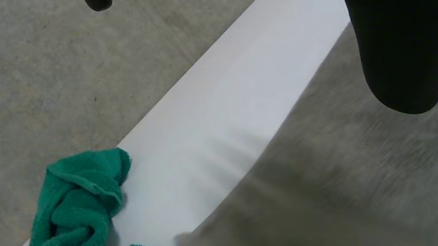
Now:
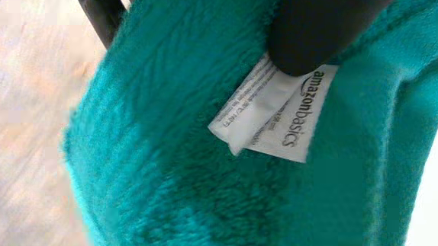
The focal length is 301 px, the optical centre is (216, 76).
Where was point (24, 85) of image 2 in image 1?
out of view
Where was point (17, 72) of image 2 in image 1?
out of view
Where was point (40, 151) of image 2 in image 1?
out of view
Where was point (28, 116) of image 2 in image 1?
out of view
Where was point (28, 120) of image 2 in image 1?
out of view
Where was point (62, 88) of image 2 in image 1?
out of view
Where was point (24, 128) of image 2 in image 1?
out of view
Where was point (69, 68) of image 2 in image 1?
out of view
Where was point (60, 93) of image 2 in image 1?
out of view
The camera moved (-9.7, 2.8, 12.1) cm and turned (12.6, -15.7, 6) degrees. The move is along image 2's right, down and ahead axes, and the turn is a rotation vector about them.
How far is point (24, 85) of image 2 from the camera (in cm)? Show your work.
Match in image 1: out of view, so can't triangulate
Estimated depth ≈ 45.9 cm
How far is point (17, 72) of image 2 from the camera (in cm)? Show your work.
Match in image 1: out of view, so can't triangulate
Estimated depth ≈ 46.1 cm
